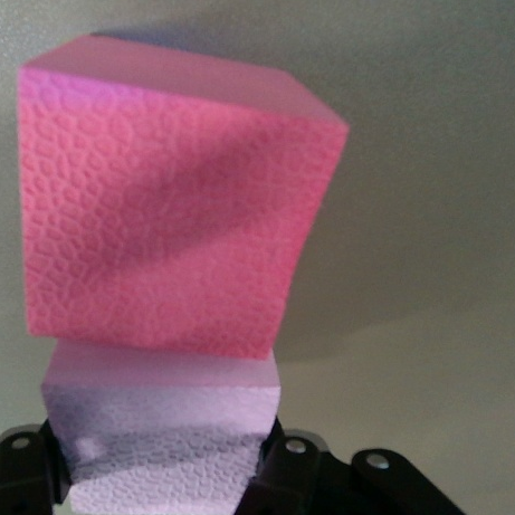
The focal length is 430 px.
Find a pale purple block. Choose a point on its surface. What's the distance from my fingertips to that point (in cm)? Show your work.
Where the fingertips would meet: pixel (168, 417), depth ≈ 16.4 cm
Pale purple block: pixel (159, 439), depth ≈ 12.0 cm
Forward = object depth − fingertip depth = 12.0 − 16.4 = -4.4 cm
Right of the fingertips ≈ 0.0 cm
Down from the fingertips ≈ -1.1 cm
Distance = √(forward² + right² + down²) = √((-4.4)² + 0.0² + (-1.1)²) = 4.5 cm
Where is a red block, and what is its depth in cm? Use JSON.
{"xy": [170, 204], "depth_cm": 8.5}
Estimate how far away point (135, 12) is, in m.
0.12
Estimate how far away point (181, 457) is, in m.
0.12
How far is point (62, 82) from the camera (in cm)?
7.3
